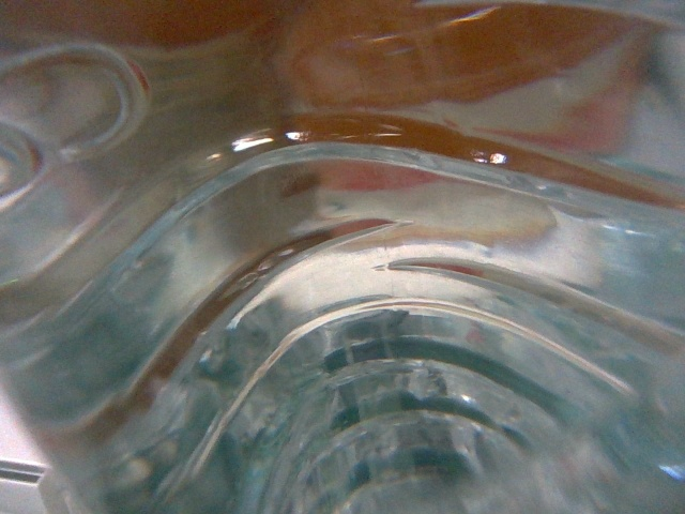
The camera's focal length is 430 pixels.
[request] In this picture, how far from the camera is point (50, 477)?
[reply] about 17.2 cm
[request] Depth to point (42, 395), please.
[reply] about 18.1 cm
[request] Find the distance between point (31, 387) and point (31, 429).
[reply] about 1.8 cm
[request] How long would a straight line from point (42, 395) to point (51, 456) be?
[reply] about 2.5 cm
